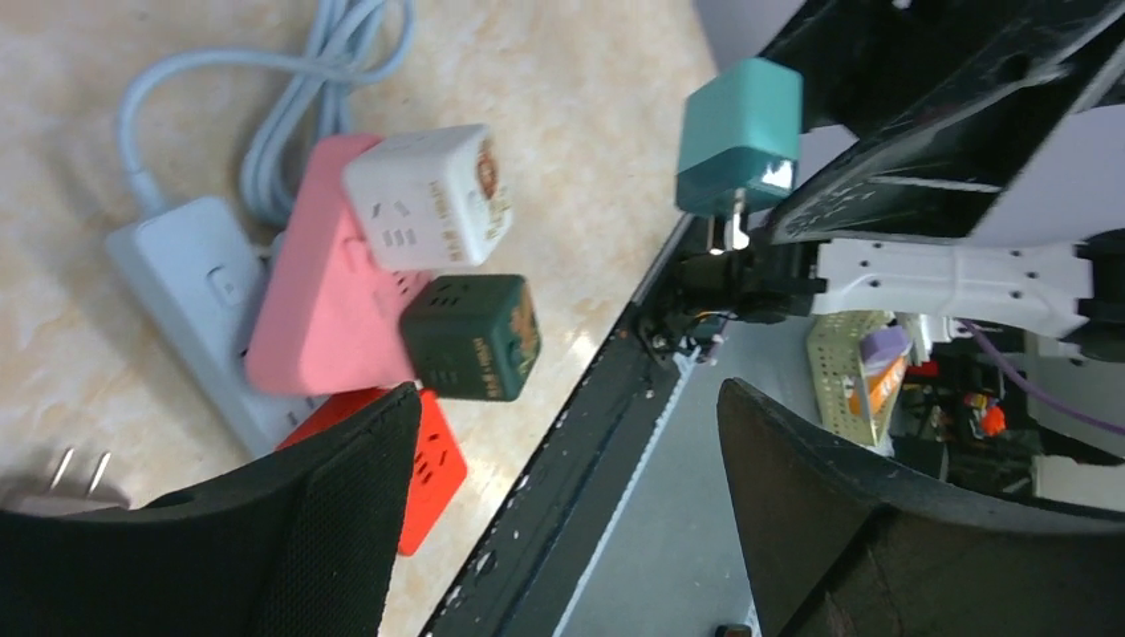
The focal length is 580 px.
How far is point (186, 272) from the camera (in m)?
0.240
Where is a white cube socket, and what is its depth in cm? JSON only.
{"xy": [423, 182], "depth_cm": 25.1}
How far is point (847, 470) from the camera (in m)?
0.088
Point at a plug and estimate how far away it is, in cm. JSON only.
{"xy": [325, 341], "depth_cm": 25.6}
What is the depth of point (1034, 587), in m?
0.053
